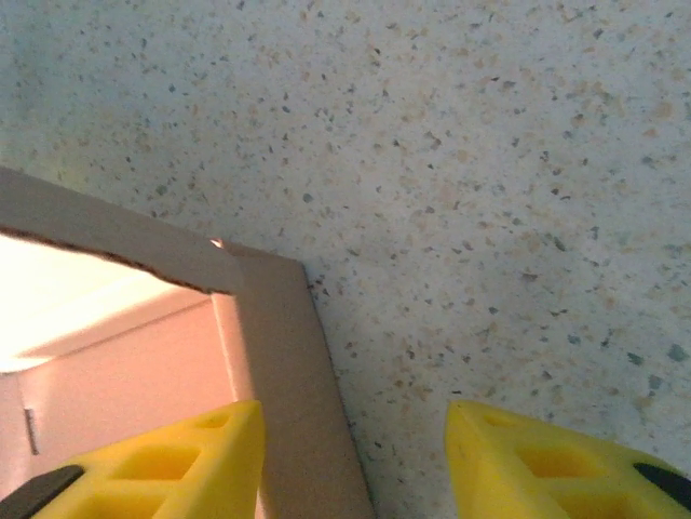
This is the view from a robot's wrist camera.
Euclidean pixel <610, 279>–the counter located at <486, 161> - 1.8 inches
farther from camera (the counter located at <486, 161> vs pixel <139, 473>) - the counter located at <486, 161>
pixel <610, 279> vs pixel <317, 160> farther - pixel <317, 160>
